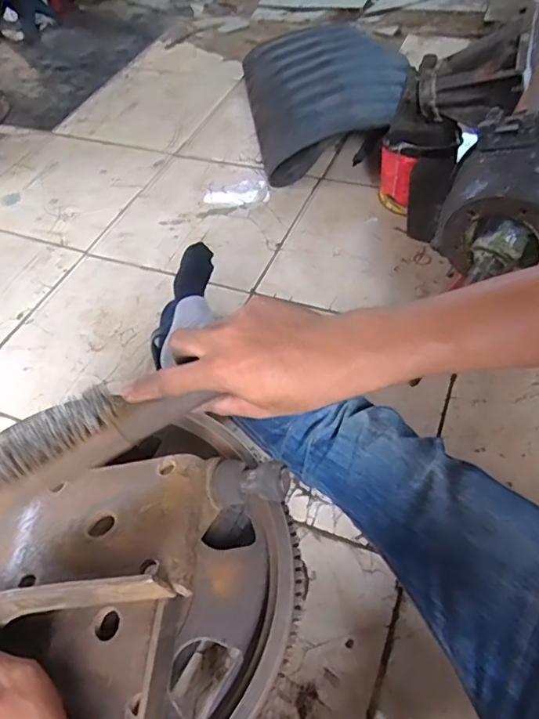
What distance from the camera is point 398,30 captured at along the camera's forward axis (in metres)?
1.661

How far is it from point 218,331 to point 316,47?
53.02 inches

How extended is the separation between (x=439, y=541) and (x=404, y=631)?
229 millimetres

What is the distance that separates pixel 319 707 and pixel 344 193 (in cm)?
100.6

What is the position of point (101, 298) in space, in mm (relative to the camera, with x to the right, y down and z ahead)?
(-337, -122, 1081)

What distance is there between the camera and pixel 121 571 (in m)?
0.356

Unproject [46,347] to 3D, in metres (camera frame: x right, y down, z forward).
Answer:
(-0.416, -0.023, 1.006)

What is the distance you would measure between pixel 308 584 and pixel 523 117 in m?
0.612

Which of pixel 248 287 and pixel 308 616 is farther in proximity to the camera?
pixel 248 287

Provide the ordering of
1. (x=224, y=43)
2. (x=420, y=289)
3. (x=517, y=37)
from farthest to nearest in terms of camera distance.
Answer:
1. (x=224, y=43)
2. (x=420, y=289)
3. (x=517, y=37)

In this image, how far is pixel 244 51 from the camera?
1728 millimetres

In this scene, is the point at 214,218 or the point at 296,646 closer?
the point at 296,646

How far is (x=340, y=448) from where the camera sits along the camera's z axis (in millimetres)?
619

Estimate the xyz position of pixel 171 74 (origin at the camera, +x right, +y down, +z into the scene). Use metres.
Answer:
(-0.301, -0.871, 1.648)

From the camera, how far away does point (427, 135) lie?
3.373ft

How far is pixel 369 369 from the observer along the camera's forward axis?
33.2cm

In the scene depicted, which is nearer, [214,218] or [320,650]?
[320,650]

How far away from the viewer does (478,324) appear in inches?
13.02

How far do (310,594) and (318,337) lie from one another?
49.1cm

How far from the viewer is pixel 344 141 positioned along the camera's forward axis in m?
1.303

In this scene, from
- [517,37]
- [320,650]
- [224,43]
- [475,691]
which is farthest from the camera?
[224,43]

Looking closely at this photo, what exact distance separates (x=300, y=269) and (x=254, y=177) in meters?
0.319

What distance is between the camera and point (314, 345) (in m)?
0.341
